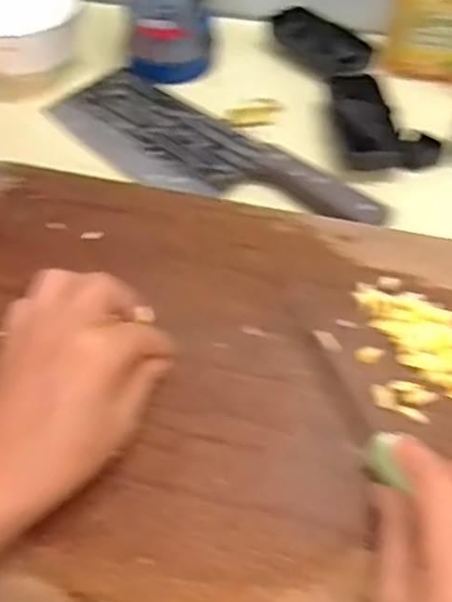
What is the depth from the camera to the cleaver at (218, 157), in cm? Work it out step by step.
Edge pixels: (96, 79), (376, 226)
Physical span across the line of sight: about 24.4 cm
Apparent span = sqrt((376 - 96)^2 + (226 - 79)^2) = 316 px
Focal length: about 660 px
Depth = focal length * physical span / apparent span = 660 * 24.4 / 316 = 51.0 cm
